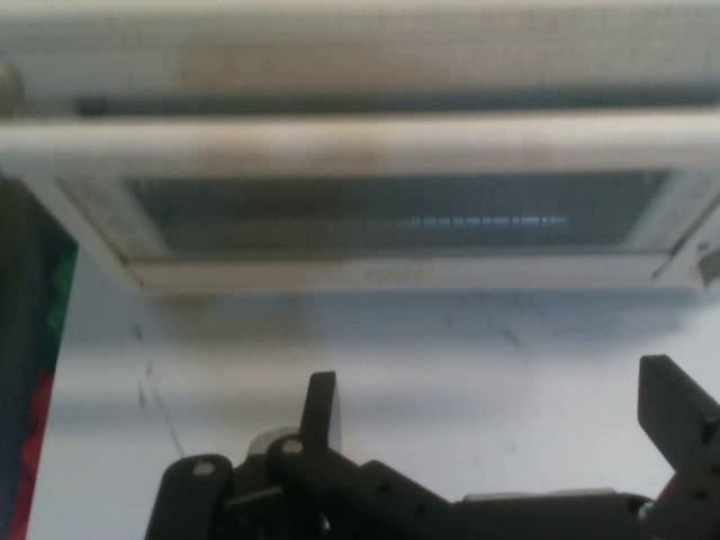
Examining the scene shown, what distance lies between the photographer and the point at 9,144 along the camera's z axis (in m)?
0.286

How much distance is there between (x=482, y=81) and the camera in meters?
0.325

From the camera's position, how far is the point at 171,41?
307 mm

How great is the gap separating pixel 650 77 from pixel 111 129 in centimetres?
24.5

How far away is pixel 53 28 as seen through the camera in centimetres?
30.1

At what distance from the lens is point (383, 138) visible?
281mm

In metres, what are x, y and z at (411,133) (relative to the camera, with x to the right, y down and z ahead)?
(0.021, -0.056, 0.280)

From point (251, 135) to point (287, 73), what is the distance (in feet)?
0.182

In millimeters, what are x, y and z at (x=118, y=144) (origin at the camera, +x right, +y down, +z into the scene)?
(-100, -52, 284)

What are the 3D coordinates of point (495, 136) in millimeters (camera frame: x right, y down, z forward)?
(55, -54, 278)

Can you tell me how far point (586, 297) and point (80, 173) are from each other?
0.299 metres

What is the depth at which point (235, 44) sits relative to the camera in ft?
1.012

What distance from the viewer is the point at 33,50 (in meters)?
0.310

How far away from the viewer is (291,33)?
30.3cm

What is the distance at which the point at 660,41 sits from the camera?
30.6cm

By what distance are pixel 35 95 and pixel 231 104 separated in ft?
0.308

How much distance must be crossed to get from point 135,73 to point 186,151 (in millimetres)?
67

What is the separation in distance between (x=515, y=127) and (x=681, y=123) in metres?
0.065
